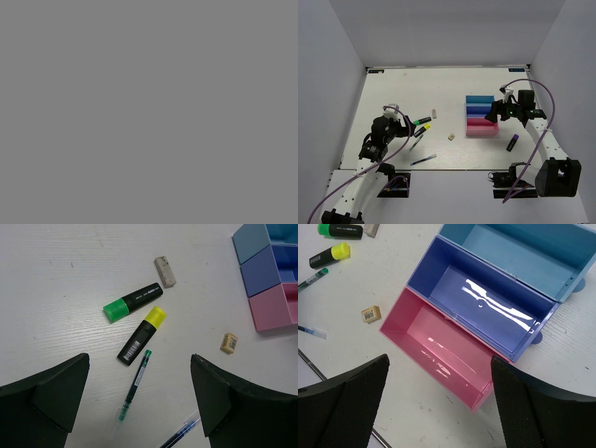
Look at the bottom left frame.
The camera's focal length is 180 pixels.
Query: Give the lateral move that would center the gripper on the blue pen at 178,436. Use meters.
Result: 0.059 m to the right.
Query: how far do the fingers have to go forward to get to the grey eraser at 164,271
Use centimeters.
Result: 21.2 cm.
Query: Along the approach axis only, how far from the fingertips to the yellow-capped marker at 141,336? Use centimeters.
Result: 10.0 cm.
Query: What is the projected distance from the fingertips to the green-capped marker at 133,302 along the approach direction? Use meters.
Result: 0.144 m.
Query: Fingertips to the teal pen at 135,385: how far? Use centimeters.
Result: 13.8 cm.
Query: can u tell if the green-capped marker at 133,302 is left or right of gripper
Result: Left.
